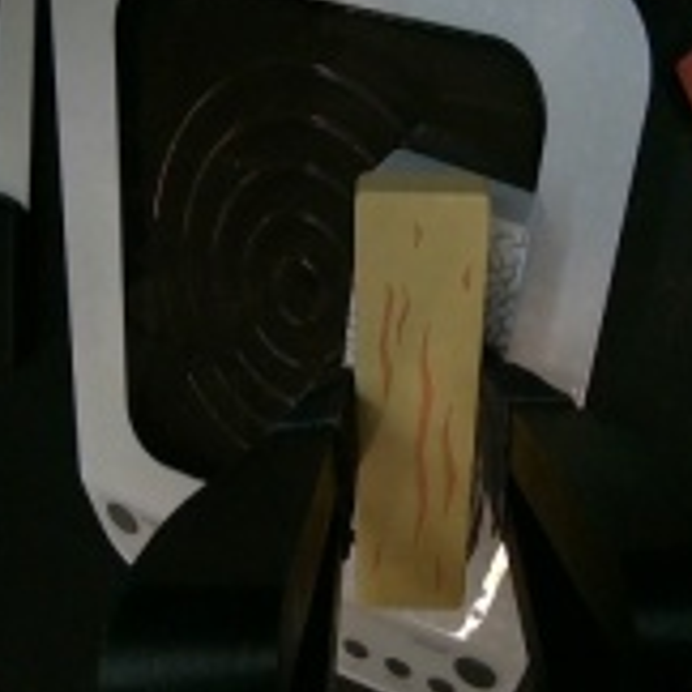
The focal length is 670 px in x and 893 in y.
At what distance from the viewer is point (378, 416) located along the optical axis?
0.13 metres

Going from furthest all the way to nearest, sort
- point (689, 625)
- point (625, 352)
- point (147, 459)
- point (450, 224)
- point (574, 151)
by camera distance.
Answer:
point (147, 459) → point (625, 352) → point (574, 151) → point (450, 224) → point (689, 625)

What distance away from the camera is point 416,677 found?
8.53 inches

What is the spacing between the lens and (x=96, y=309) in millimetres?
210

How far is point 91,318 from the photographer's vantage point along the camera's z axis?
0.21 meters

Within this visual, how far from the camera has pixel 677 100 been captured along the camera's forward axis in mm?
159

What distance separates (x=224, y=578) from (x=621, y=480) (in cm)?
5.3

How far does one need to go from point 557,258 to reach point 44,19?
174mm

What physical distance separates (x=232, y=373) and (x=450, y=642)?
0.09m

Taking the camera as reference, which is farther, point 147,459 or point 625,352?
point 147,459

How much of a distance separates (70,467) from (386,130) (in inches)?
7.22

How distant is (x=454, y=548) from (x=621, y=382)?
7.7cm

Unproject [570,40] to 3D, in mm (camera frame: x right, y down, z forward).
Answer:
(48, -49, 140)

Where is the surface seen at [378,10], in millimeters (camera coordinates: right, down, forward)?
(7, -58, 153)

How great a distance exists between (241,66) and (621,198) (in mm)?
98

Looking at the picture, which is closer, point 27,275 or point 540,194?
point 540,194

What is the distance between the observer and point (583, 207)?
15.0cm

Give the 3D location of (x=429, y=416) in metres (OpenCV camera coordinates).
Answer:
(0.016, 0.010, 0.131)

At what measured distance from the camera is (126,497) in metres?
0.23

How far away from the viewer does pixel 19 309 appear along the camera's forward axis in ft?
0.84

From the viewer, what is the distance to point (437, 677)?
0.698ft

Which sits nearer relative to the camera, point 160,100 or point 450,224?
point 450,224

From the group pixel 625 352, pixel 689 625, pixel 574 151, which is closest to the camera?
pixel 689 625
